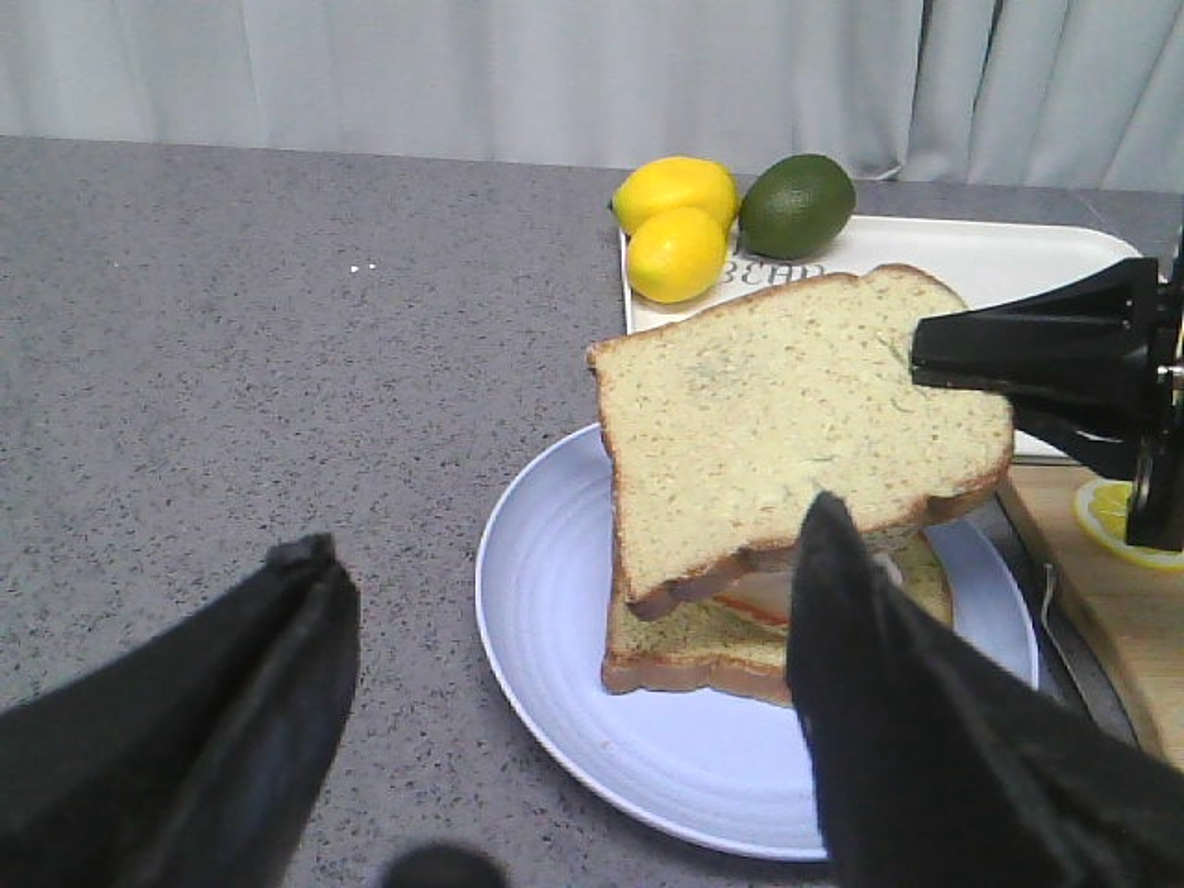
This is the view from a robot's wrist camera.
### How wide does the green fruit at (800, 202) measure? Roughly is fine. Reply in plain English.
8 cm or so.

